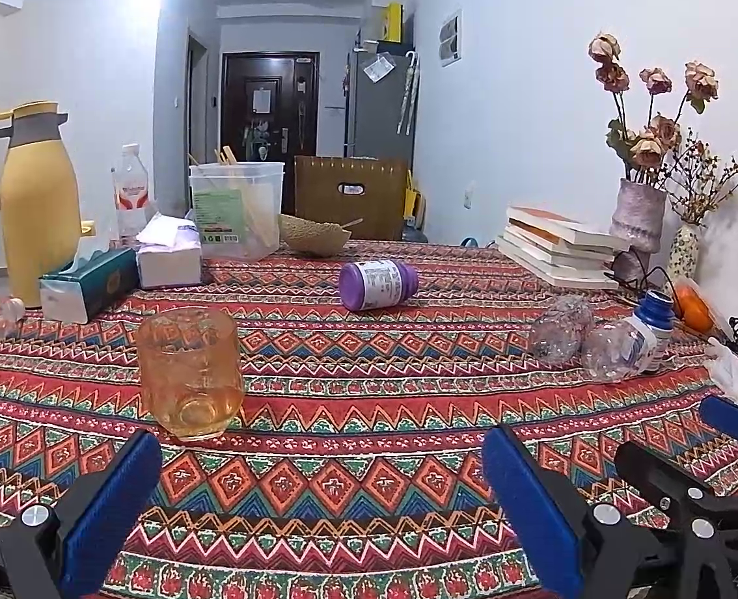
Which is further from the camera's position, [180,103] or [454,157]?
[180,103]

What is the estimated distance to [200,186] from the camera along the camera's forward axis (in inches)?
25.67

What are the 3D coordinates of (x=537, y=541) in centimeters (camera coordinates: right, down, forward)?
(4.2, 5.6, 7.7)

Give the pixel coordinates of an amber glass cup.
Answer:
(189, 370)

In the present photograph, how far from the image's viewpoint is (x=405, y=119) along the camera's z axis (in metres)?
3.082

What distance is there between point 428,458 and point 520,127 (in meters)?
1.630

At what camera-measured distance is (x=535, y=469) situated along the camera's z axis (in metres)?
0.088

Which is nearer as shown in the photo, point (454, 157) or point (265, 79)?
point (454, 157)

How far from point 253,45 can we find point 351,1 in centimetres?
133.6

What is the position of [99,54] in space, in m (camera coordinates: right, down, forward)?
(-1.860, -1.825, 1.996)

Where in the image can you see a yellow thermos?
(35,201)

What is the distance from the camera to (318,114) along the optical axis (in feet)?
14.949

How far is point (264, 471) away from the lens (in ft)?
0.838

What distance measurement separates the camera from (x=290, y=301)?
1.792 ft

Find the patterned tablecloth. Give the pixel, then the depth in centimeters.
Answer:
(357, 487), 25.3 centimeters

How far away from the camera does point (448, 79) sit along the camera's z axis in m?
2.291

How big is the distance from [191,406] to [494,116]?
1942 millimetres

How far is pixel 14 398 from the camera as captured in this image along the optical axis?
0.866 ft

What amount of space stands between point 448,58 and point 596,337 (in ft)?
8.037

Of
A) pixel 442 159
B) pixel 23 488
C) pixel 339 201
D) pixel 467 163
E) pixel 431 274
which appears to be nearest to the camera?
pixel 23 488

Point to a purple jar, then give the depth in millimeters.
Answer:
(378, 284), 508 millimeters
